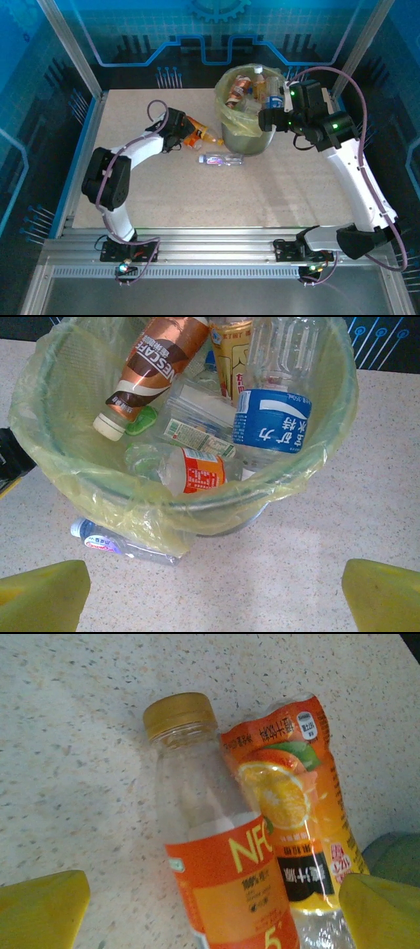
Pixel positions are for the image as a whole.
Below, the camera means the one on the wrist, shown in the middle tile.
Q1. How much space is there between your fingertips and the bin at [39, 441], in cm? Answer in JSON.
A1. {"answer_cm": 16}

